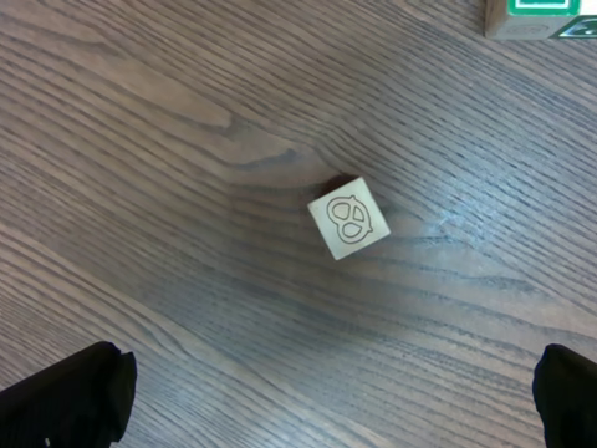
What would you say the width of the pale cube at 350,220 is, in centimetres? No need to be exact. 3 cm
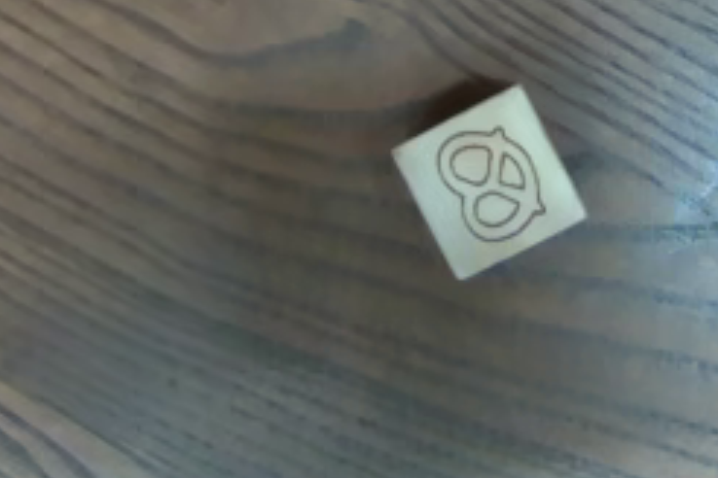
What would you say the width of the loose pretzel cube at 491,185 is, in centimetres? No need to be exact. 3 cm
